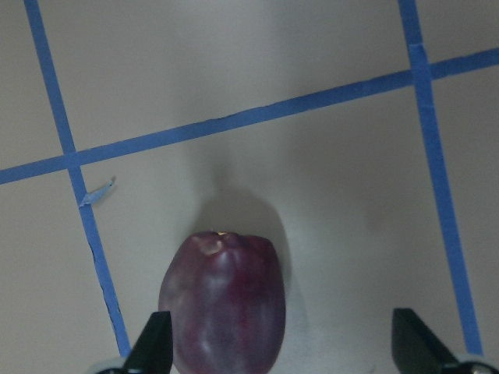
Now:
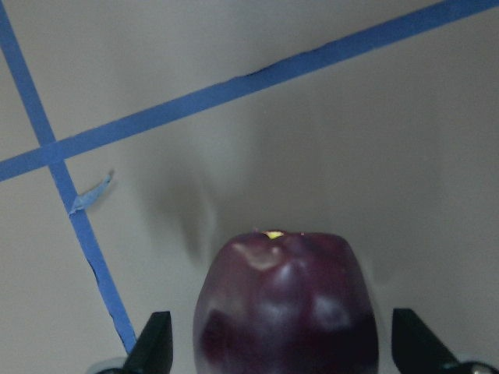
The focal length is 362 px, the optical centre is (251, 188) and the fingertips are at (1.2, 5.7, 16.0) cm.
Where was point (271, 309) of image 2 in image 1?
[210, 283]
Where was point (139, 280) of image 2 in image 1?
[125, 262]
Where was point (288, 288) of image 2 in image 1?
[224, 269]
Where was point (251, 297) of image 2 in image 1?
[198, 274]
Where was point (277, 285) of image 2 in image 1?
[216, 266]
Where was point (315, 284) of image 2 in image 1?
[243, 269]
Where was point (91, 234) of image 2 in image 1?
[94, 223]
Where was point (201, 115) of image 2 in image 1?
[183, 144]
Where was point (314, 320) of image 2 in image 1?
[240, 295]
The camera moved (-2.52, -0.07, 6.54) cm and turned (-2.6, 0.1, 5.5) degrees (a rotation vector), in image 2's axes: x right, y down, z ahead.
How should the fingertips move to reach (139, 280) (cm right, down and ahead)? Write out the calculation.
Match in image 1: (125, 262)
Lens distortion: small
With the camera's turn undone = (125, 262) rotated by (2.6, -0.1, -5.5) degrees = (132, 257)
Parallax in y = 257 - 280 = -23 px
Pixels from centre = 257 - 188 = 69 px
Depth = (focal length · move down - pixels from centre · move ahead) / parallax = (362 · (-0.07) - 69 · 6.54) / (-23) = (-25.34 - 451.26) / (-23) = -476.6 / (-23) = 20.7 cm
Right of the camera = (x - centre x) · depth / focal length = (139 - 251) · 20.7 / 362 = -6.4 cm
Down from the camera = (y - centre y) · depth / focal length = (280 - 188) · 20.7 / 362 = 5.3 cm
From the fingertips = (right, down, depth) - fingertips = (-6.4, 5.3, 20.7) - (1.2, 5.7, 16.0) = (-7.6, -0.4, 4.7) cm
Between the fingers? no
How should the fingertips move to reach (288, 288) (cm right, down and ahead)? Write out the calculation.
Match in image 1: (224, 269)
Lens distortion: small
With the camera's turn undone = (224, 269) rotated by (2.6, -0.1, -5.5) degrees = (231, 254)
Parallax in x = 231 - 288 = -57 px
Pixels from centre = 231 - 251 = -20 px
Depth = (focal length · move right - pixels from centre · move ahead) / parallax = (362 · (-2.52) - (-20) · 6.54) / (-57) = (-912.24 - (-130.8)) / (-57) = -781.44 / (-57) = 13.7 cm
Right of the camera = (x - centre x) · depth / focal length = (288 - 251) · 13.7 / 362 = 1.4 cm
Down from the camera = (y - centre y) · depth / focal length = (288 - 188) · 13.7 / 362 = 3.8 cm
From the fingertips = (right, down, depth) - fingertips = (1.4, 3.8, 13.7) - (1.2, 5.7, 16.0) = (0.2, -1.9, -2.3) cm
Between the fingers? no
